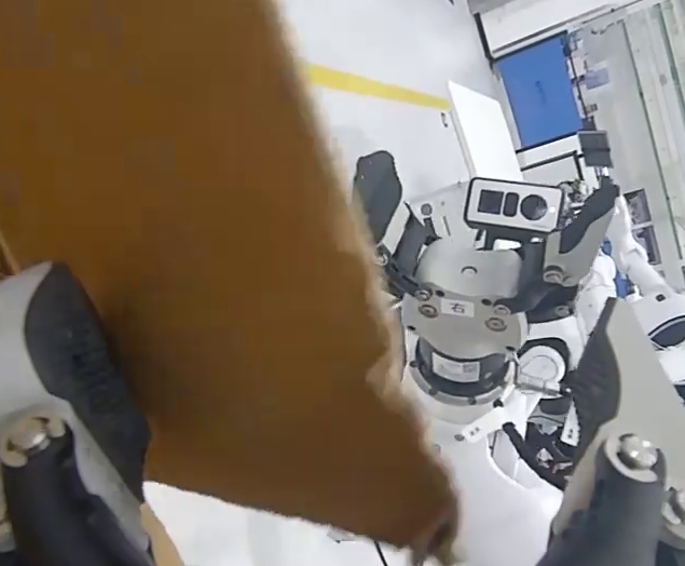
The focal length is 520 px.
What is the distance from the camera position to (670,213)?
6.163 m

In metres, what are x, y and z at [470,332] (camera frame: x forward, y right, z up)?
(0.296, 0.074, -0.028)

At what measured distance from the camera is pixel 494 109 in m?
1.863

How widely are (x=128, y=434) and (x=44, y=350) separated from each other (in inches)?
1.02

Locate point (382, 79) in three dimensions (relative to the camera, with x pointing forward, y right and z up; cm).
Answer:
(298.0, 23.4, 118.7)

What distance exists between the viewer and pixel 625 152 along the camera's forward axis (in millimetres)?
6190

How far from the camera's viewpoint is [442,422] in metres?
0.340

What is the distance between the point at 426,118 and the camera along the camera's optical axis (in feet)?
11.833

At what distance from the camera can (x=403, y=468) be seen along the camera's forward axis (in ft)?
0.310

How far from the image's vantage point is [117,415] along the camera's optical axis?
101 mm

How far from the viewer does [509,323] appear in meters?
0.284

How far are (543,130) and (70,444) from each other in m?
6.395

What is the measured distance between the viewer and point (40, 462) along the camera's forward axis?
72mm

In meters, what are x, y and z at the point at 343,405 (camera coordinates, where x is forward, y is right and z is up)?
(0.096, 0.000, -0.023)

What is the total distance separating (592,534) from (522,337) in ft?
0.743
